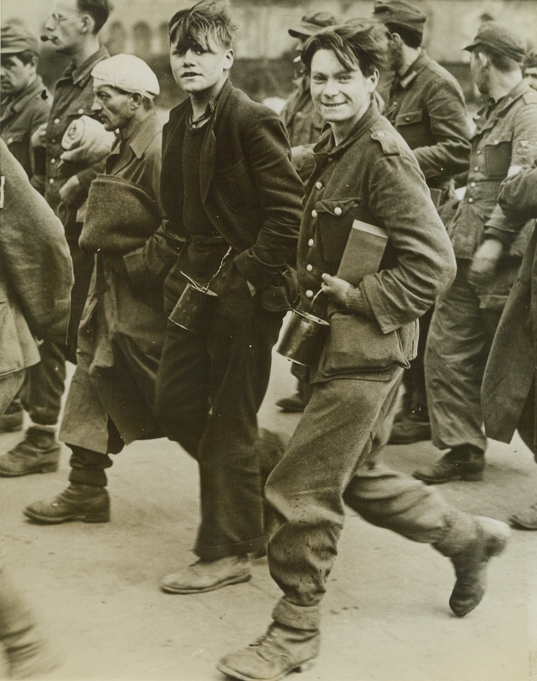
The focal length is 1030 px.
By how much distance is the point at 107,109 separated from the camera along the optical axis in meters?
4.20

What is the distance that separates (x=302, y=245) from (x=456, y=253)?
38.1 inches

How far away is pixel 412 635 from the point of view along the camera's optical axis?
3.86 metres

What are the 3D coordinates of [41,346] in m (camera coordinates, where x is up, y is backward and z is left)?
(-0.03, -4.51, 0.99)

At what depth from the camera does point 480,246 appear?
433 centimetres

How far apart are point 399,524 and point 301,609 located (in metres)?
0.46

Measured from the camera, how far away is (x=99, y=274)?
4375mm

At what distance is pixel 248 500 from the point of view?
4.05 metres

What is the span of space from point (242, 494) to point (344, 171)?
134 centimetres

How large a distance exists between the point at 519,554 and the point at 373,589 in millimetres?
612

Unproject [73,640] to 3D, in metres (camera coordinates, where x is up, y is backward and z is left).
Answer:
(-1.13, -3.88, 0.73)

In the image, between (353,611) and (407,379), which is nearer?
(353,611)

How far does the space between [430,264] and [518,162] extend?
103 cm

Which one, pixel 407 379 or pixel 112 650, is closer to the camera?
pixel 112 650

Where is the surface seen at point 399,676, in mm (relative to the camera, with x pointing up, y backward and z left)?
(-1222, -3762, -476)

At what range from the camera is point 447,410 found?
4566 mm

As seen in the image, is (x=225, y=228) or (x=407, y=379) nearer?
(x=225, y=228)

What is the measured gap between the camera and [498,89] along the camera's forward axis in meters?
4.22

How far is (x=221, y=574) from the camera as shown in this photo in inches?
159

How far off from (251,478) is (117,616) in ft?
2.38

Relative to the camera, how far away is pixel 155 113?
13.5ft
